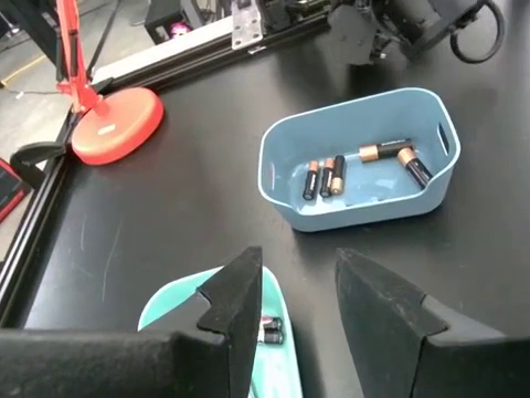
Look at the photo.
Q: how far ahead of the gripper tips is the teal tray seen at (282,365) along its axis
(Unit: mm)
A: 107
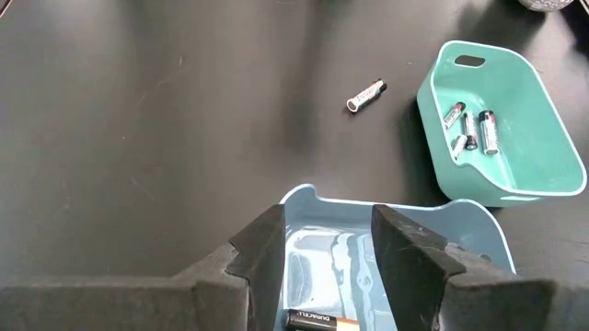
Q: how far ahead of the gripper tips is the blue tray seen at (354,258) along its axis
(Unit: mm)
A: 88
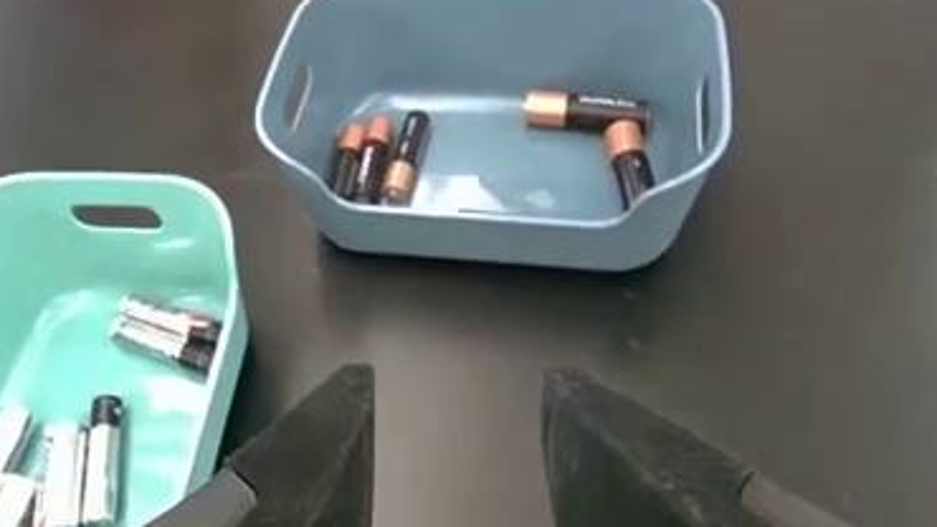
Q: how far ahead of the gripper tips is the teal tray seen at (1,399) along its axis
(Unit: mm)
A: 161
